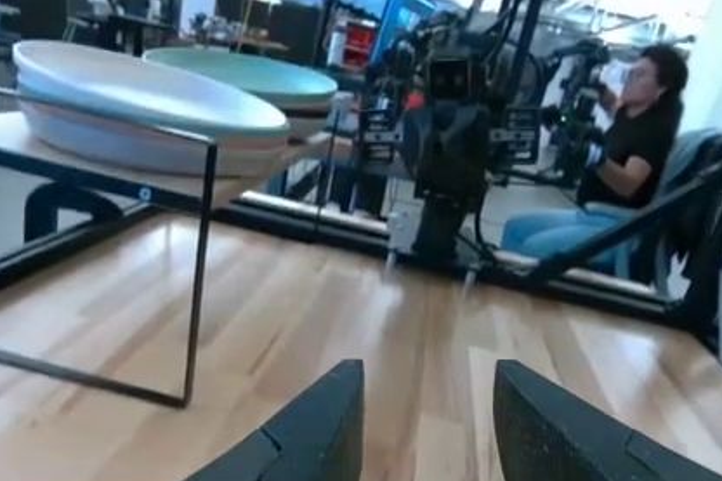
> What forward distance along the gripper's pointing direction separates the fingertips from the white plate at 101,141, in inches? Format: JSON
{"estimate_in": 9.7}
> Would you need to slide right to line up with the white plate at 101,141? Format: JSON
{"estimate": false}
